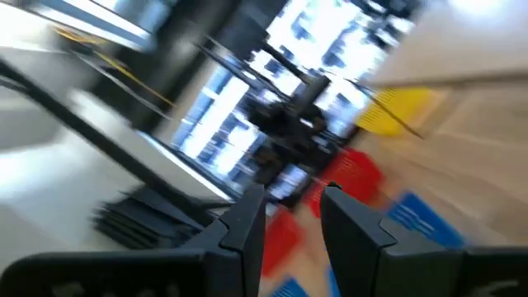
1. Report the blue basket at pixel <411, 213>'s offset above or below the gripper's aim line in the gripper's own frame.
Down 129 mm.
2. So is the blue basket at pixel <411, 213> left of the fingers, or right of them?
Right.
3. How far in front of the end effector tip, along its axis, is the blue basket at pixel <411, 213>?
180 mm.
